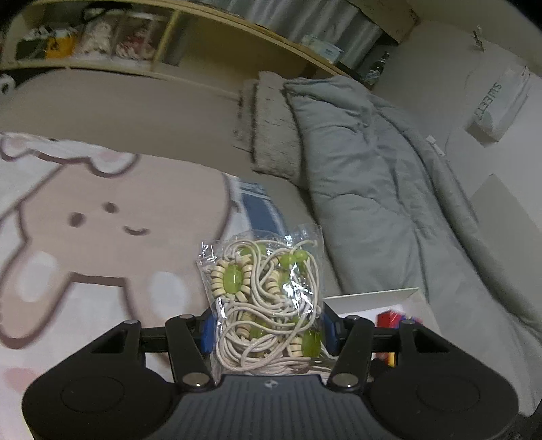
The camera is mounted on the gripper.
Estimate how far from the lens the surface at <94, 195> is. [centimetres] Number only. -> 29.3
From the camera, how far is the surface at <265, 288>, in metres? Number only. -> 0.142
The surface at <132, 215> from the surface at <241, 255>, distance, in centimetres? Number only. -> 24.2
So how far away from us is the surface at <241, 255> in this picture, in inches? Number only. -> 6.0
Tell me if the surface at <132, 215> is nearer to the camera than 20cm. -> No.
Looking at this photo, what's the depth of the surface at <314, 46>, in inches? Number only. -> 31.4
